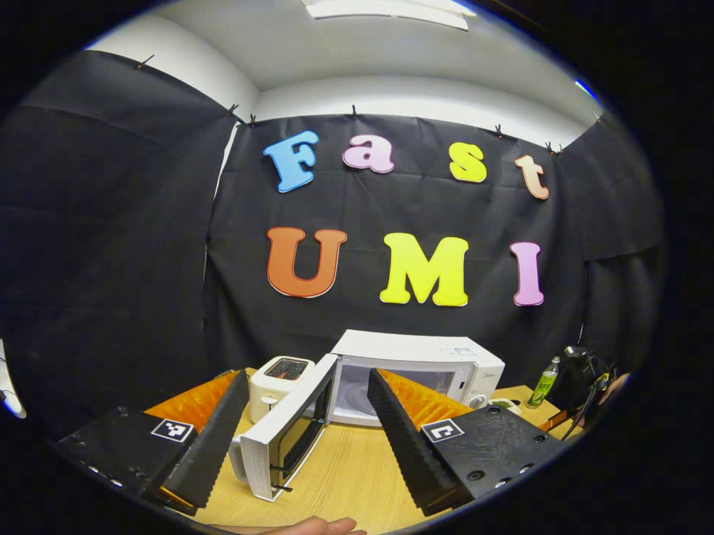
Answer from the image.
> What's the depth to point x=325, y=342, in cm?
~82.1 cm
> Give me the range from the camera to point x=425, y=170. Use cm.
~91.4 cm
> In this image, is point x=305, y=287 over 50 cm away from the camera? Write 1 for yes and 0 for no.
1
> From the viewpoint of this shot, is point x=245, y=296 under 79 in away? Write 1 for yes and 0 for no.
1
